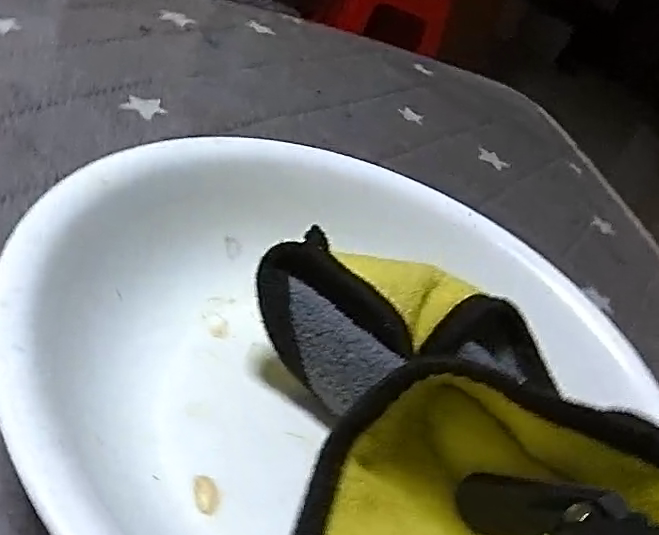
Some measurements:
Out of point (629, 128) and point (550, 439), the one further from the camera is point (629, 128).
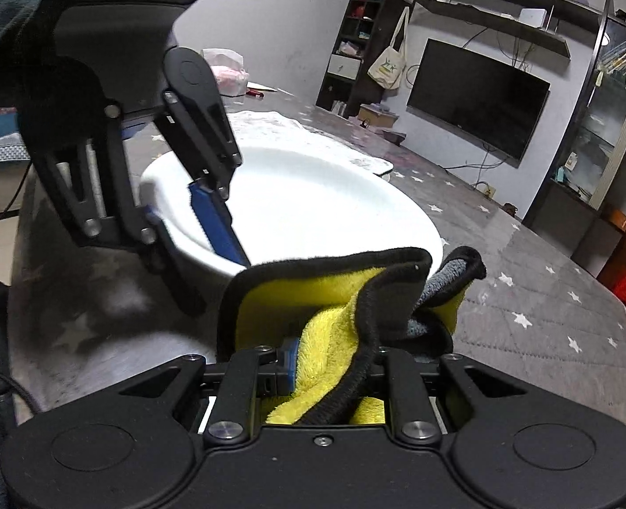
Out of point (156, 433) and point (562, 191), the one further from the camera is point (562, 191).
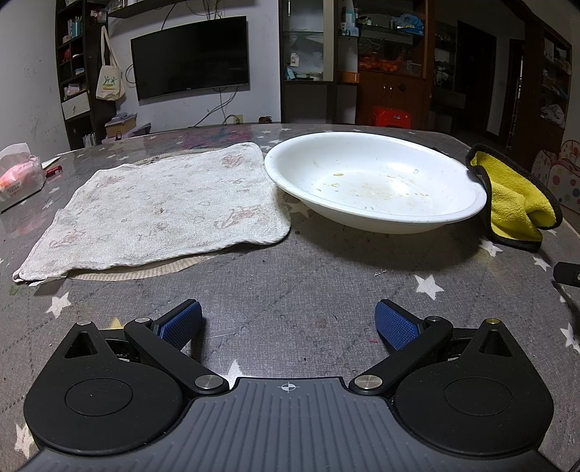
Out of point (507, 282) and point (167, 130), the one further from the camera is point (167, 130).
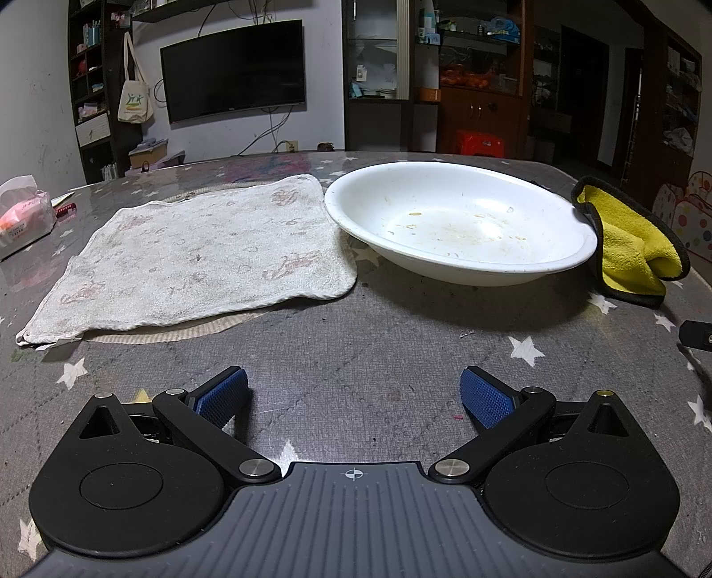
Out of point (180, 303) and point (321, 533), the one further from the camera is point (180, 303).
